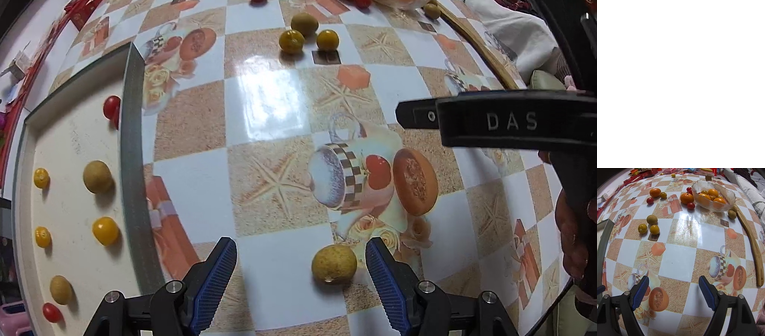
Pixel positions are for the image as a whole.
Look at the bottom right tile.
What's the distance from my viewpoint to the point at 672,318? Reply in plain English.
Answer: The point at 672,318 has a depth from the camera of 11.6 cm.
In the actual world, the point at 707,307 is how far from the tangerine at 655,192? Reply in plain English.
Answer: A straight line from the point at 707,307 to the tangerine at 655,192 would be 33.6 cm long.
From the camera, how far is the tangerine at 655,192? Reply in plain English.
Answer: From the lens, the tangerine at 655,192 is about 19.4 cm away.
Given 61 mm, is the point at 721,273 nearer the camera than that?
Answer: no
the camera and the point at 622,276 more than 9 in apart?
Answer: no
